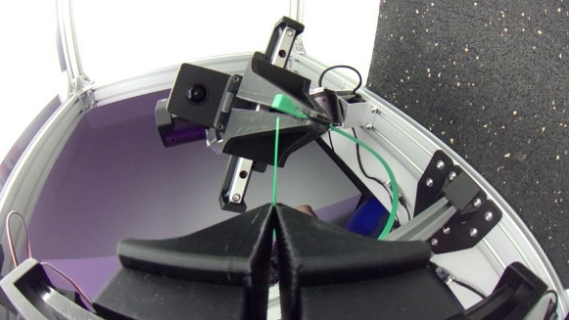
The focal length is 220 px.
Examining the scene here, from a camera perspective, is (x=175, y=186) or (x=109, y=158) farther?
(x=109, y=158)

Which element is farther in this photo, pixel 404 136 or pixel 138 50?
pixel 138 50

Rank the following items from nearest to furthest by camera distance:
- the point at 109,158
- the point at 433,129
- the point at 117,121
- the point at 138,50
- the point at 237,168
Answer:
the point at 237,168 → the point at 433,129 → the point at 138,50 → the point at 109,158 → the point at 117,121

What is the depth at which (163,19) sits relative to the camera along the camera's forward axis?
49.1 cm

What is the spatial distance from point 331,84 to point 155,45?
1.767ft

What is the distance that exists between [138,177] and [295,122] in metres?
2.05

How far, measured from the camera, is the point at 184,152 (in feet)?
6.55

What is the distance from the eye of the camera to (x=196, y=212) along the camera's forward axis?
1500mm

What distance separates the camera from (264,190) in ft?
5.61

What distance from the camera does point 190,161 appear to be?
1.91 metres

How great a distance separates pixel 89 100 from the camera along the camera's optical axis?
472 mm

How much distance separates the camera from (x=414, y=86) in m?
0.33

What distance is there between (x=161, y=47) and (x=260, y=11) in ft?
1.11

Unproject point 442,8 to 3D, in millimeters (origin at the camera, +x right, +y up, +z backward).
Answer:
(250, 231, -219)

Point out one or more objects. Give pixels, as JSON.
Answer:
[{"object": "thin green strand", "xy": [275, 166]}]

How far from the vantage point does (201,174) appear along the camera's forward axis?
180.0 cm

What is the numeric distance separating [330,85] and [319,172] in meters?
1.40

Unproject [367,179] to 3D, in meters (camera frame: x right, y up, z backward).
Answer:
(0.210, -0.051, -0.535)
